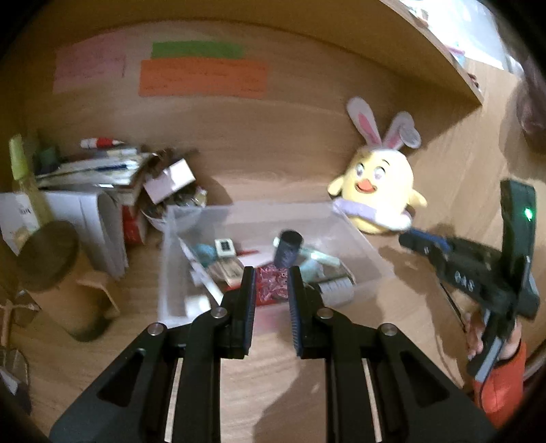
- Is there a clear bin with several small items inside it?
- Yes, a clear bin in the middle holds several small items.
- What's the camera depth reading for the dark cylinder located at 288,252? Round it.
- 22 cm.
- Assess if the spot at 407,155 is at a larger distance from the camera than the spot at 298,312. Answer yes or no.
- Yes.
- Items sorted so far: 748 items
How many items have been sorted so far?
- So far, 748 items have been sorted.
- How far is the spot at 327,314 from where the picture was taken? Round it.
- 8 cm.
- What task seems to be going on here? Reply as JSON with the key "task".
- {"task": "picking up or placing small items in a clear bin on a desk"}
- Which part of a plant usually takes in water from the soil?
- The roots
- Please tell me the depth of the spot at 149,247 as seen from the camera. Round it.
- 28 cm.
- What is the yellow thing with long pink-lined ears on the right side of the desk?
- It is a plush chick toy wearing bunny ears.
